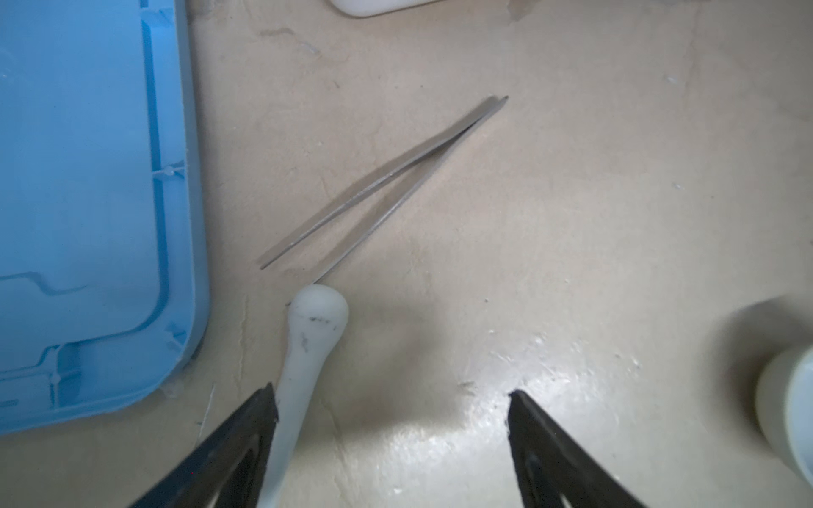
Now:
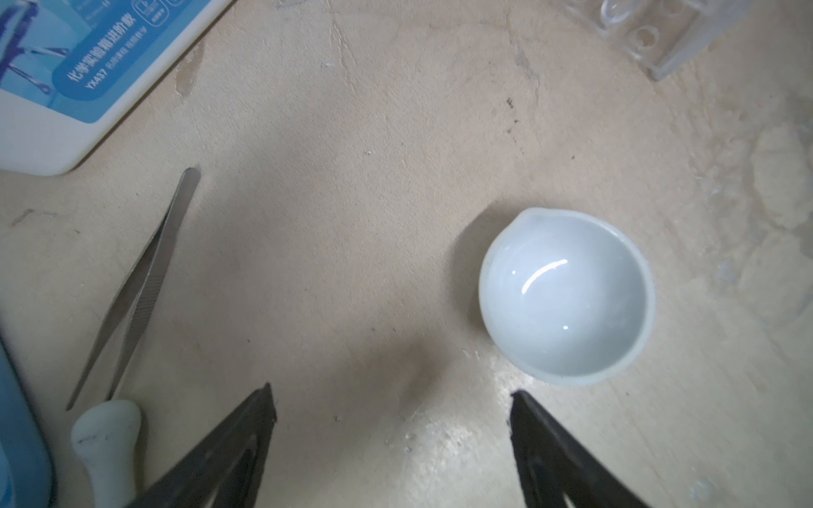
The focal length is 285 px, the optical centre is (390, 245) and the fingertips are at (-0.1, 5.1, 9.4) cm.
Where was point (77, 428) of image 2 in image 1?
[307, 302]
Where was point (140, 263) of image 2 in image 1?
[405, 165]
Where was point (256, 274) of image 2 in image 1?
[520, 239]
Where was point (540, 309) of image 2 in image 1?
out of view
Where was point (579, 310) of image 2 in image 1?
out of view
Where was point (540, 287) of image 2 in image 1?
out of view
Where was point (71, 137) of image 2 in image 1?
out of view
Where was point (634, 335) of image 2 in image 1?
out of view
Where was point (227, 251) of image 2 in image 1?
[498, 199]
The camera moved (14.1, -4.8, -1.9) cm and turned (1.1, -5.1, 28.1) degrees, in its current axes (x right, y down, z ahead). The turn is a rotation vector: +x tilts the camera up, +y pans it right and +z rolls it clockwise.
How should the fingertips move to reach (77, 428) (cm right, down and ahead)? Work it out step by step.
Same point in image 1: (307, 302)
Lens distortion: small
Without the rotation = (307, 302) rotated by (-1.1, 5.1, -28.1) degrees = (370, 333)
Disparity in x = 370 − 77 = 293 px
Pixels from centre = 370 − 390 = -20 px
Depth = (focal length × move right − pixels from centre × move ahead) ÷ disparity = (285 × 14.1 − (-20) × (-1.9)) ÷ 293 = (4018.5 − 38) ÷ 293 = 3980.5 ÷ 293 = 13.6 cm
Right of the camera ≈ -15.0 cm
Down from the camera ≈ 8.3 cm
From the fingertips = (right, down, depth) − fingertips = (-15.0, 8.3, 13.6) − (-0.1, 5.1, 9.4) = (-14.9, 3.2, 4.2) cm
If I closed now, would that point be between the fingertips? no
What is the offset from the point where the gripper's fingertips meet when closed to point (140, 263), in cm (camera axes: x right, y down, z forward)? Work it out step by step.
Same point in image 1: (405, 165)
Lens distortion: small
Without the rotation = (405, 165) rotated by (-1.1, 5.1, -28.1) degrees = (391, 167)
Disparity in x = 391 − 140 = 251 px
Pixels from centre = 391 − 390 = 1 px
Depth = (focal length × move right − pixels from centre × move ahead) ÷ disparity = (285 × 14.1 − 1 × (-1.9)) ÷ 251 = (4018.5 − (-1.9)) ÷ 251 = 4020.4 ÷ 251 = 16.0 cm
Right of the camera = (x − centre x) × depth ÷ focal length = (140 − 390) × 16.0 ÷ 285 = -14.0 cm
Down from the camera = (y − centre y) × depth ÷ focal length = (263 − 245) × 16.0 ÷ 285 = 1.0 cm
From the fingertips = (right, down, depth) − fingertips = (-14.0, 1.0, 16.0) − (-0.1, 5.1, 9.4) = (-13.9, -4.1, 6.6) cm
If I closed now, would that point be between the fingertips? no
